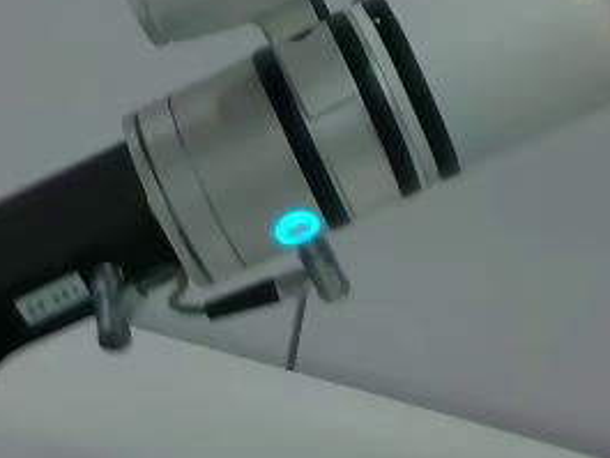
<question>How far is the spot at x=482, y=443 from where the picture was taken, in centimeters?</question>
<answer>79.4cm.</answer>
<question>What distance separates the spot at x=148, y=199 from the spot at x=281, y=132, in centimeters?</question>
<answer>4.8cm.</answer>
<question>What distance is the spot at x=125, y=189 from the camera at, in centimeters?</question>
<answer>44.5cm.</answer>
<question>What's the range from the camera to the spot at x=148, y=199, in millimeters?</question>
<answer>437mm.</answer>
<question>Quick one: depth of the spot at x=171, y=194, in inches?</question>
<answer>17.1in.</answer>
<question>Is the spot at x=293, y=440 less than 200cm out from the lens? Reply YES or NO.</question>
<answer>YES.</answer>
